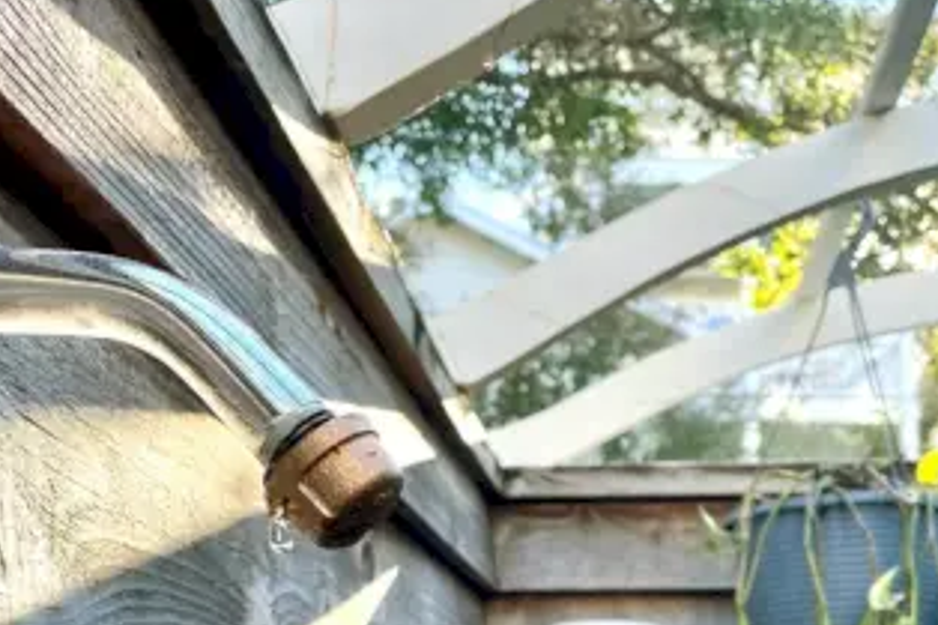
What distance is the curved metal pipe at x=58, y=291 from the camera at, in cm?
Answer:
54.4 cm
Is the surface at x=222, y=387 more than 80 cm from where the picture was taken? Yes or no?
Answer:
No
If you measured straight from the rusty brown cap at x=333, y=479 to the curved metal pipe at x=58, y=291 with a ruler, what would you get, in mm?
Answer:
97 mm
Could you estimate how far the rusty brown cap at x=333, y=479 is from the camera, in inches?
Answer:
20.4 in
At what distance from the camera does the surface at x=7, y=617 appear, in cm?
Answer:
60.7 cm
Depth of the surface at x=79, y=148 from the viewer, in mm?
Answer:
649 mm
